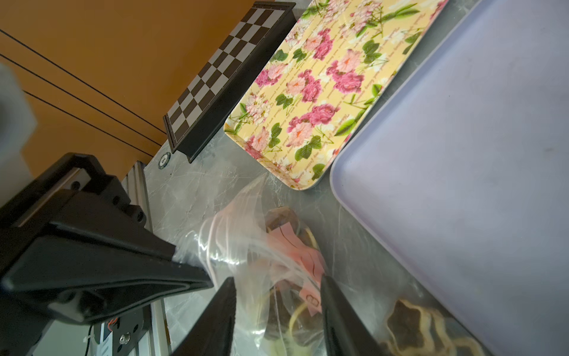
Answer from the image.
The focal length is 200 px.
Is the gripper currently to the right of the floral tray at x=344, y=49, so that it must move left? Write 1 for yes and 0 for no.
0
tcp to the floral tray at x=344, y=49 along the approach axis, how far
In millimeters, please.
249
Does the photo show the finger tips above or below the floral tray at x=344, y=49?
below
